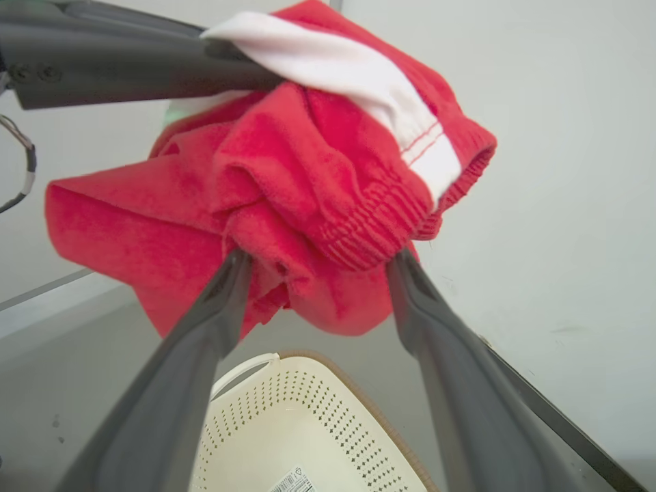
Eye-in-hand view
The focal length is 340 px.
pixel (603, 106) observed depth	16.0 inches
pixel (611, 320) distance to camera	18.4 inches
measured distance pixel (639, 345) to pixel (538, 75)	14.5 inches
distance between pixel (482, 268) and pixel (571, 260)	5.3 inches
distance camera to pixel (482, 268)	23.6 inches
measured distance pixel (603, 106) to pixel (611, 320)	10.7 inches
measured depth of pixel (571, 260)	19.1 inches
